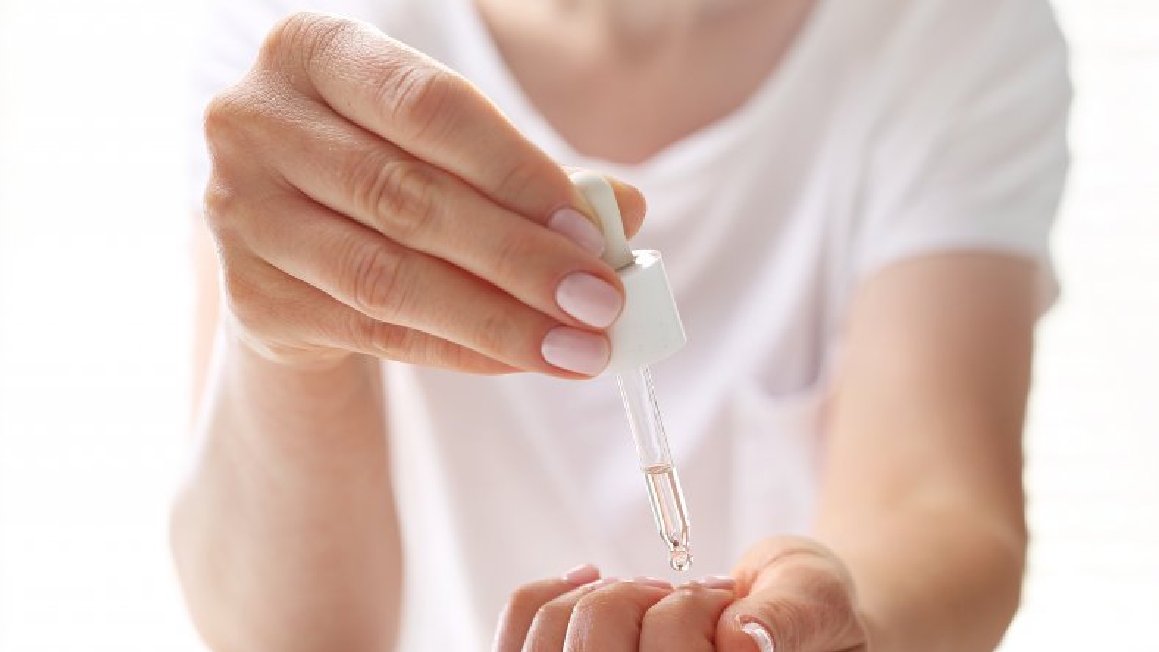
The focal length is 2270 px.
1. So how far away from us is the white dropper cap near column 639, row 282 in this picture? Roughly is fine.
around 0.54 metres
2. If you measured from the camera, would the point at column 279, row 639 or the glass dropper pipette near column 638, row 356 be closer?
the glass dropper pipette near column 638, row 356
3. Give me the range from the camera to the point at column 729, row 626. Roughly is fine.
around 0.57 metres
